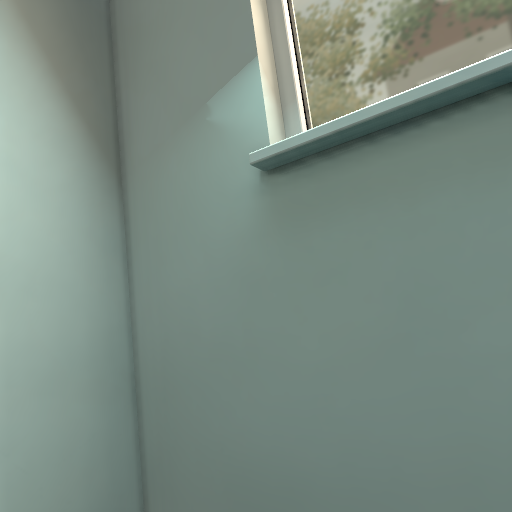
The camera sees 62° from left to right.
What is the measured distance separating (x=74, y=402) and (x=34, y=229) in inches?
17.06

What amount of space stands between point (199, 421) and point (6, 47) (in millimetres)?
1060

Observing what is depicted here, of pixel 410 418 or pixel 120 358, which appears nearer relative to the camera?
pixel 410 418

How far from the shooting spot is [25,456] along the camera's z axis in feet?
2.999

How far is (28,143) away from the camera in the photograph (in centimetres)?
106.8

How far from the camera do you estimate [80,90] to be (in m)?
1.240

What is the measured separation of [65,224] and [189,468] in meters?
0.701

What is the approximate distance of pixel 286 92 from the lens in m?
1.100

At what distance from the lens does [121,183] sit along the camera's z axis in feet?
4.262

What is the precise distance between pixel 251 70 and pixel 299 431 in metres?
0.861

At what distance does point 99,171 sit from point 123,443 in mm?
760

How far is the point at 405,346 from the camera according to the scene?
0.801 meters

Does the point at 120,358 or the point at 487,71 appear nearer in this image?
the point at 487,71

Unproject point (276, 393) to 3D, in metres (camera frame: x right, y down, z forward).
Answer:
(0.046, 0.307, 0.944)

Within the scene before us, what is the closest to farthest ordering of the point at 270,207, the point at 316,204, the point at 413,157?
the point at 413,157, the point at 316,204, the point at 270,207

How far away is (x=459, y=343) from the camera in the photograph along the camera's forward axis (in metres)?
0.751

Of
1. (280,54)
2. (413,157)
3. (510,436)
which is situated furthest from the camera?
(280,54)

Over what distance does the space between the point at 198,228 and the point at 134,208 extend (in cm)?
26.4

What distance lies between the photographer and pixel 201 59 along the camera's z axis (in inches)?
45.66

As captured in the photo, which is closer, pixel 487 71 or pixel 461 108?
pixel 487 71

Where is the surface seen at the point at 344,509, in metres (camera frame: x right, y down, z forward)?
(0.175, 0.502, 0.838)

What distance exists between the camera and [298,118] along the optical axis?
1.073 m

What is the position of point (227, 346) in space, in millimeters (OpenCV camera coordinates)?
(-69, 220, 1028)
